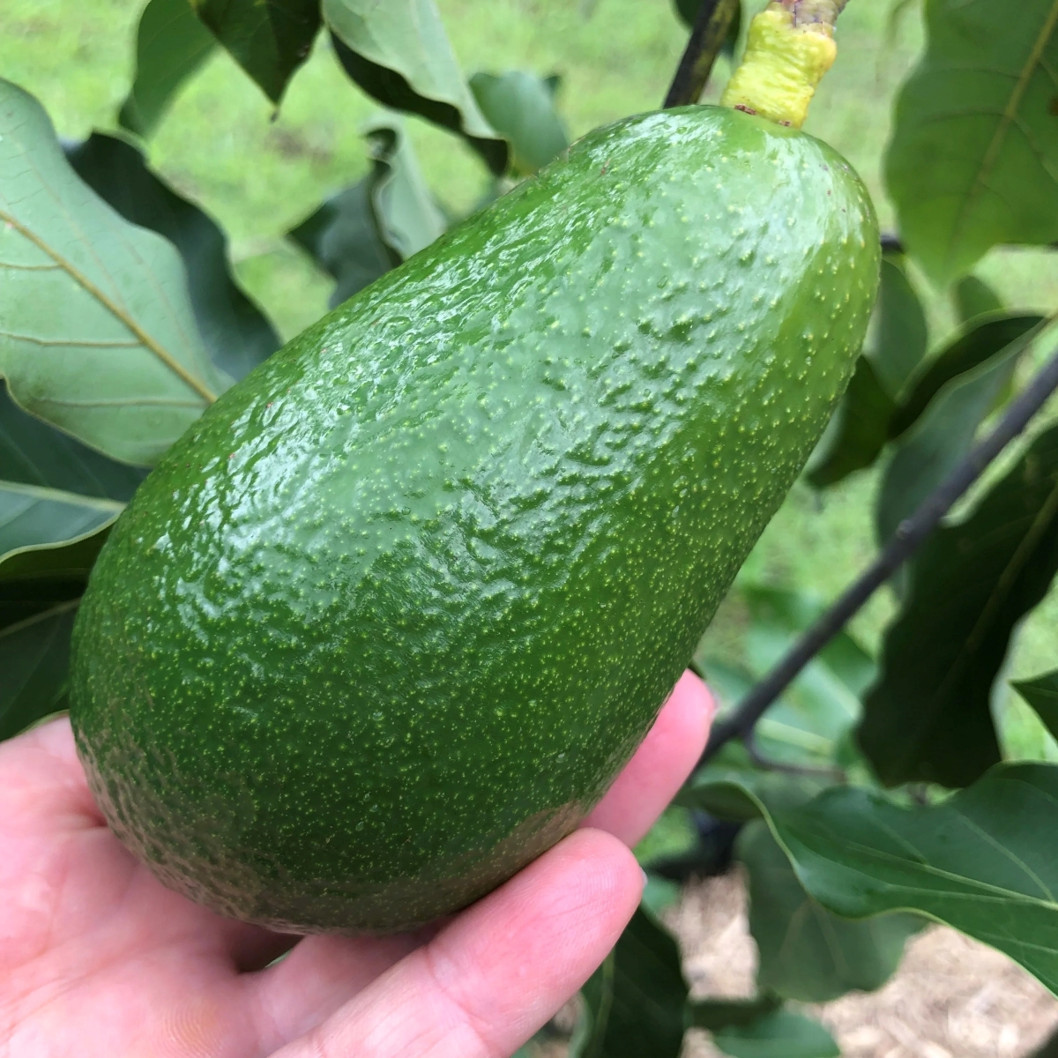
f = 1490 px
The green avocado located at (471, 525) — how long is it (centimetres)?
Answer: 15.5
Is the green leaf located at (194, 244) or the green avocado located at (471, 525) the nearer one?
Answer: green avocado
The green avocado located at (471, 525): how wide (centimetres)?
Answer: 8.1
